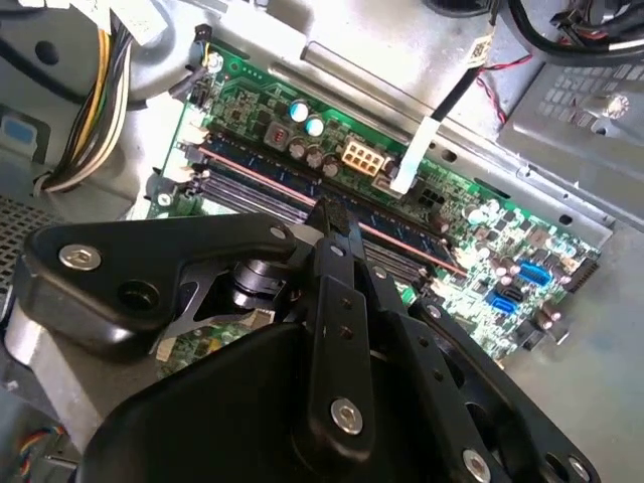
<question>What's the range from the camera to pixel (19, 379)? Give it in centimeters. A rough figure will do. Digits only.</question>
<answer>7</answer>
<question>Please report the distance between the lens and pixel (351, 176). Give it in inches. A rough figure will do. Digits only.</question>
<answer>8</answer>
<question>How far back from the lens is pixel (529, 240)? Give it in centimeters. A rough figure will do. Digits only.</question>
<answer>22</answer>
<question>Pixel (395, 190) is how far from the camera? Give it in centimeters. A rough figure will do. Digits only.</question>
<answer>20</answer>
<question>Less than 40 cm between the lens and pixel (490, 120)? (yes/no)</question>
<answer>Yes</answer>
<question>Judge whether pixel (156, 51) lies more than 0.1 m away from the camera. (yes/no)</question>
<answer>Yes</answer>
